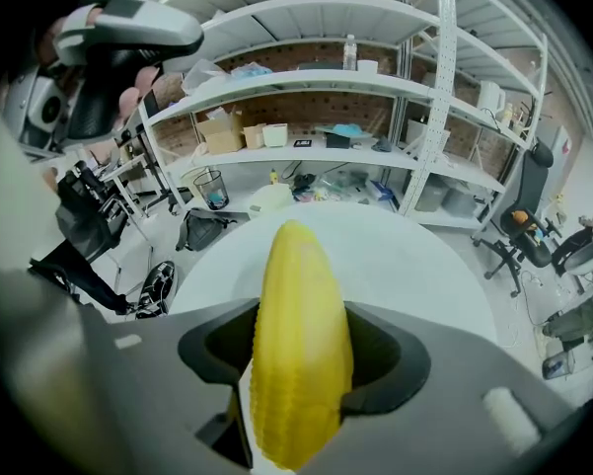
**Question:** Depth estimate for the spot at pixel (273, 104), please. [centimeters]
**Answer:** Around 101.2cm

**Question:** At what distance from the camera does the spot at pixel (172, 195) appear (centimeters)?
**Answer:** Around 153.0cm

**Question:** Estimate the camera's range to the spot at pixel (285, 149). [centimeters]
**Answer:** Around 79.3cm

